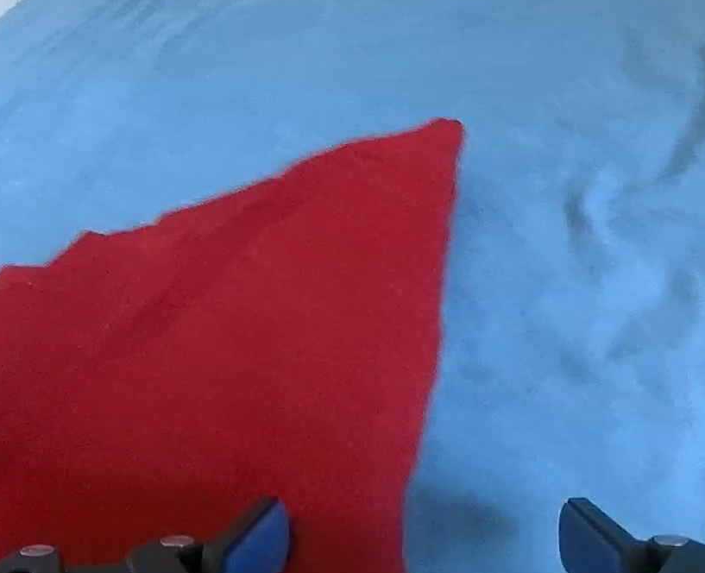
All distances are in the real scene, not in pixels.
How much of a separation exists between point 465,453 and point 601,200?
136 mm

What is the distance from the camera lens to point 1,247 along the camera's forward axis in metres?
0.40

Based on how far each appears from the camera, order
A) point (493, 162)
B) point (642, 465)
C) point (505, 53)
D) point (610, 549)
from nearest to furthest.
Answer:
point (610, 549) < point (642, 465) < point (493, 162) < point (505, 53)

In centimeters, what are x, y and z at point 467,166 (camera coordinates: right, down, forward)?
(5.4, -5.9, 30.3)

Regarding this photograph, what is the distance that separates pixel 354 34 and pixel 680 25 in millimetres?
236

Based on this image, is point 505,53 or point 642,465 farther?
point 505,53

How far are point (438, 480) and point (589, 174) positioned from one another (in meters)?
0.17

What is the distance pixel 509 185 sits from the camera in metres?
0.29

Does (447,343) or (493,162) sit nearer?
(447,343)

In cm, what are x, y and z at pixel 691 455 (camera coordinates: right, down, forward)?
(10.6, 5.1, 17.6)

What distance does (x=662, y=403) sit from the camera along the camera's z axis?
192 millimetres

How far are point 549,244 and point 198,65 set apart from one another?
373 mm

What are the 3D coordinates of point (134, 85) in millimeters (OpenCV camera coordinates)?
(-194, -182, 528)

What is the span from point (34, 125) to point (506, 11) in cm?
43.3

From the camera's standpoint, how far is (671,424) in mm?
186

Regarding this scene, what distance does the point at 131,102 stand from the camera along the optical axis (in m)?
0.50

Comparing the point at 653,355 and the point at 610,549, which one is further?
the point at 653,355

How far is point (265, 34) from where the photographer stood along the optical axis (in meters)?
0.52

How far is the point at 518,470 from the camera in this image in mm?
190

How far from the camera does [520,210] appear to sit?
0.890ft

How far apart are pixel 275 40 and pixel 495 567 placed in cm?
45.0

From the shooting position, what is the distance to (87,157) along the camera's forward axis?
451 millimetres

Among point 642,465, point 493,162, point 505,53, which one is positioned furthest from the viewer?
point 505,53
